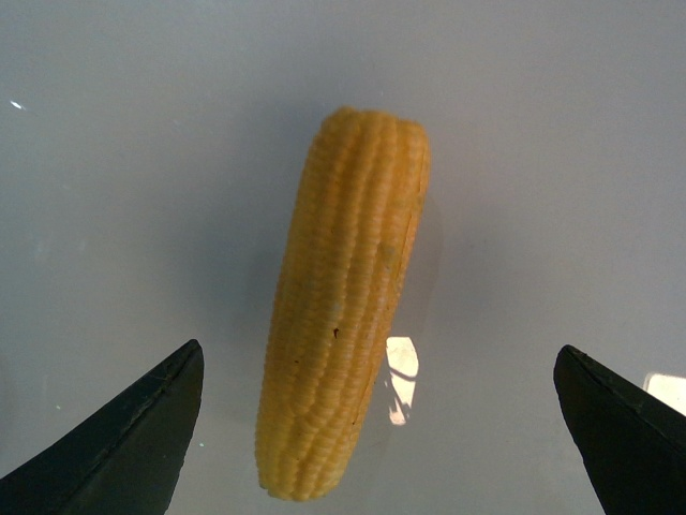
additional distance the spot at (20, 411) beyond the spot at (316, 352) = 0.059 metres
sensor-to-spot at (269, 401) distance = 0.162 metres
camera depth of the spot at (594, 104) = 0.206 metres
the spot at (349, 333) camera depth = 0.152 metres
lens-to-spot at (639, 136) distance = 0.206 metres
the spot at (241, 143) distance to camera = 0.206 metres
dist the spot at (269, 401) to the spot at (639, 136) = 0.212 metres
